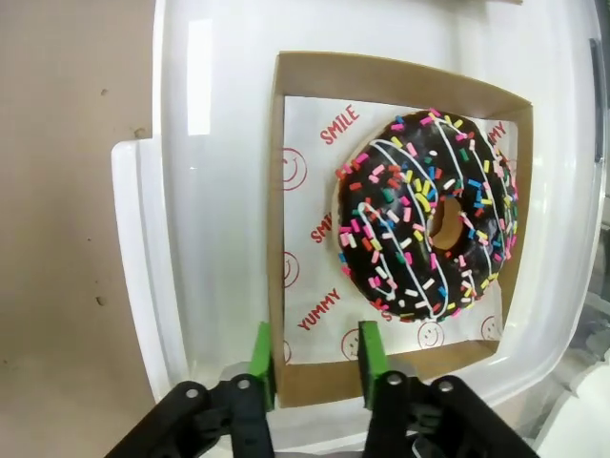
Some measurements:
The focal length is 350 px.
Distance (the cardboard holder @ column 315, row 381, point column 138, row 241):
10.3cm
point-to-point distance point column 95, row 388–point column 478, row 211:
21.3cm
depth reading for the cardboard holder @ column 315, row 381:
15.7cm
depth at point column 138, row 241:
11.5cm
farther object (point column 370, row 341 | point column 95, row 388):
Point column 95, row 388
